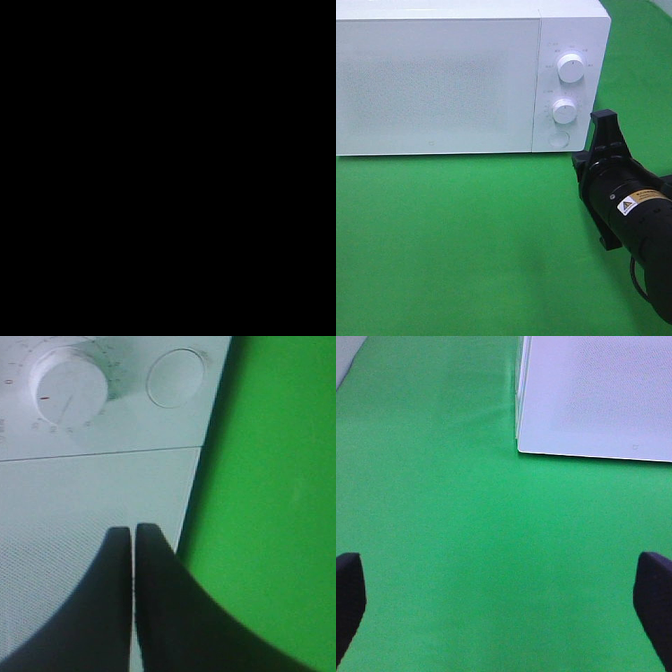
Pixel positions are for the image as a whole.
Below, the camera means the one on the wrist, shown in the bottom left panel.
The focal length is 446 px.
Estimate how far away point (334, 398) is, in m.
0.195
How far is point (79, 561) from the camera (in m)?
0.294
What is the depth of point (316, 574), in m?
0.204
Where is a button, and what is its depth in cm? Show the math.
Position in the image: (175, 378)
Endpoints: (152, 400), (198, 355)
Size in the image = √((198 − 152)² + (400 − 355)²) = 64 px
Physical size ≈ 3.5 cm
Depth = focal length × physical size / size in the image = 446 × 3.5 / 64 = 24.4 cm
